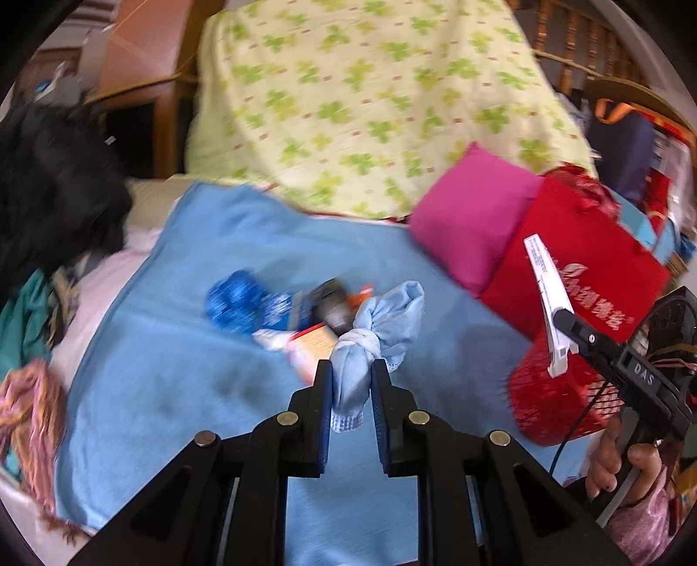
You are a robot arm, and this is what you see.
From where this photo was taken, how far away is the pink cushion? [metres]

0.558 metres

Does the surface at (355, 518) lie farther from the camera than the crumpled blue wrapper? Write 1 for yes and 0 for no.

0

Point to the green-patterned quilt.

(357, 96)

